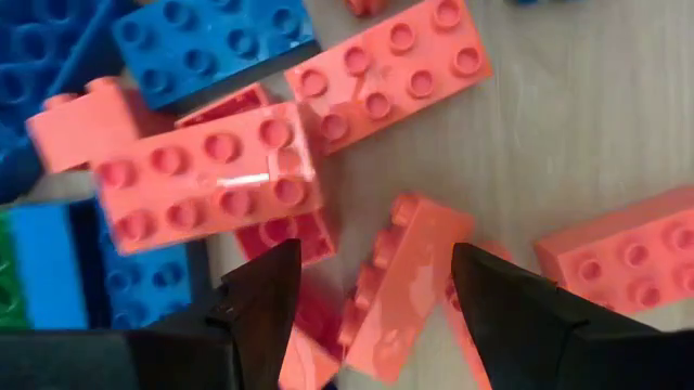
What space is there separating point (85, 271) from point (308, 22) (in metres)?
0.117

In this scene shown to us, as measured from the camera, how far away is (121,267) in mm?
128

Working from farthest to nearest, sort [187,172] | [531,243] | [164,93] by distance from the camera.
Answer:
[531,243] → [164,93] → [187,172]

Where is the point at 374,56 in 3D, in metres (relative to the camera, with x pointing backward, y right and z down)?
(-0.112, 0.008, -0.045)

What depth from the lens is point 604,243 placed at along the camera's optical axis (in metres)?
0.125

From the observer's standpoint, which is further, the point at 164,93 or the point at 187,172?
the point at 164,93

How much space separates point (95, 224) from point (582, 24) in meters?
0.196

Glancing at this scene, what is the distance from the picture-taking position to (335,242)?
0.422 ft

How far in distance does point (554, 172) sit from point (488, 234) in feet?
0.117

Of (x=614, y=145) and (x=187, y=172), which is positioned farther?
(x=614, y=145)

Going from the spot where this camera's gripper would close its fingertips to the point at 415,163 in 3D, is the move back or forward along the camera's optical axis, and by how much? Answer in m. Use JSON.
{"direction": "forward", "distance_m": 0.031}

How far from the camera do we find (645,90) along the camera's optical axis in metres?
0.133

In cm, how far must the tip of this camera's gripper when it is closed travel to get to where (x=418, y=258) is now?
1.3

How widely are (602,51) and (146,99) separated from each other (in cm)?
16.7

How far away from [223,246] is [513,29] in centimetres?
14.2

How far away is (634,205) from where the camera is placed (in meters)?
0.139

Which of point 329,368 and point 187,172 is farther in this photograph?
point 329,368

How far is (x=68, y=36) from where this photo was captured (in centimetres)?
11.8

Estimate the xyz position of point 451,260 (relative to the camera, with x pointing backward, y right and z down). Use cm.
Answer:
(-11.5, 3.3, 2.0)

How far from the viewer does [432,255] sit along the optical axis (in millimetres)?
115

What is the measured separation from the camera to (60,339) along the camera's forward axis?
0.034 m

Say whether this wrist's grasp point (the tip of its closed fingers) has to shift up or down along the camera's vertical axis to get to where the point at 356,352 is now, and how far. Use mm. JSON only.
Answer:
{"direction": "down", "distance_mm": 34}

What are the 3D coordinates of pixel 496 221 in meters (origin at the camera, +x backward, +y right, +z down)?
(-0.143, 0.060, 0.009)

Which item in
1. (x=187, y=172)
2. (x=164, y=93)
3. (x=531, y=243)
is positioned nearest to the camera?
(x=187, y=172)

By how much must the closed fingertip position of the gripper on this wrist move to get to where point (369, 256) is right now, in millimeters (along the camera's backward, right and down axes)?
(-38, -2, 5)

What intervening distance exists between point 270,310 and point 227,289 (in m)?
0.010

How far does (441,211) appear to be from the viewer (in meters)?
0.112
